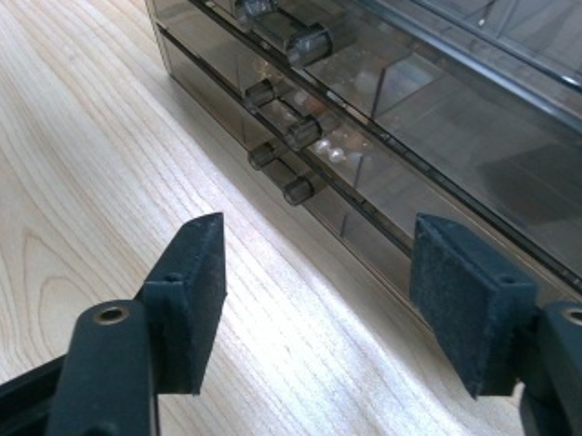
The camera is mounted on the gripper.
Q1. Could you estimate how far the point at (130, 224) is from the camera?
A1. 18.4 cm

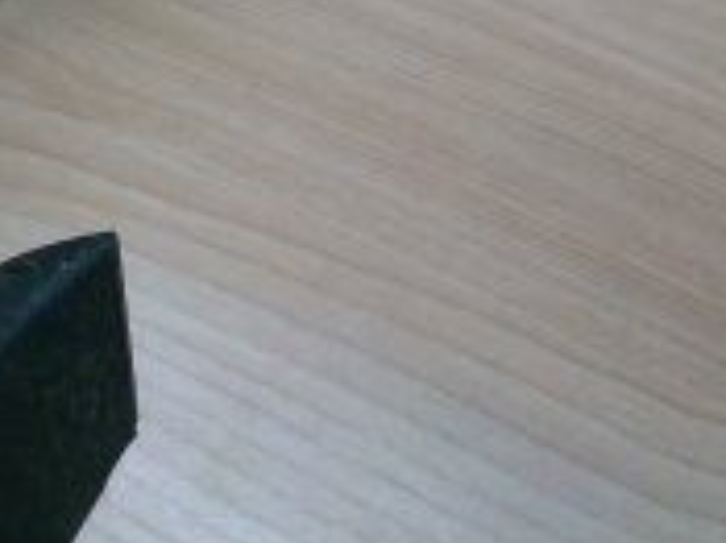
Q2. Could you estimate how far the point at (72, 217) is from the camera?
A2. 20.3 cm

